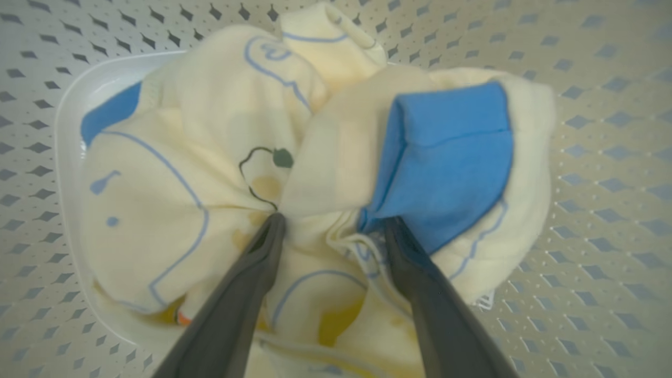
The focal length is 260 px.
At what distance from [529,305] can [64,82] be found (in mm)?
363

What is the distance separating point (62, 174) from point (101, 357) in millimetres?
110

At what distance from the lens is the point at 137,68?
0.13 meters

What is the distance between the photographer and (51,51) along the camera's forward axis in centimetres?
11.1

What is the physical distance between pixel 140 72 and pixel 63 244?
0.11 metres

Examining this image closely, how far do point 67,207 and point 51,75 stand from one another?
0.232 ft

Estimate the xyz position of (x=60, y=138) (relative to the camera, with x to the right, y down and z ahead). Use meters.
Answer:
(-0.147, -0.024, 0.132)

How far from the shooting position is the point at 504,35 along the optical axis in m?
0.18

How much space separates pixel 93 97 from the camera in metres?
0.13

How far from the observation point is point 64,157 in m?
0.14

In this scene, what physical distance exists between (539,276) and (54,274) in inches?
13.65

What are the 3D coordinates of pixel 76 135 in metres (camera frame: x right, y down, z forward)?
(-0.142, -0.026, 0.136)

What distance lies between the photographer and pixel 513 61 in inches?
7.19

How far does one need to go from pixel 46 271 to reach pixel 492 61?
0.31 meters

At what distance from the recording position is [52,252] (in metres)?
0.14

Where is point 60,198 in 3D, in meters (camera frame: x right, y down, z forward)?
(-0.152, 0.009, 0.136)

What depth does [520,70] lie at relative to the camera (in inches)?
7.29

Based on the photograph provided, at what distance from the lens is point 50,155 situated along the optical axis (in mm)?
130
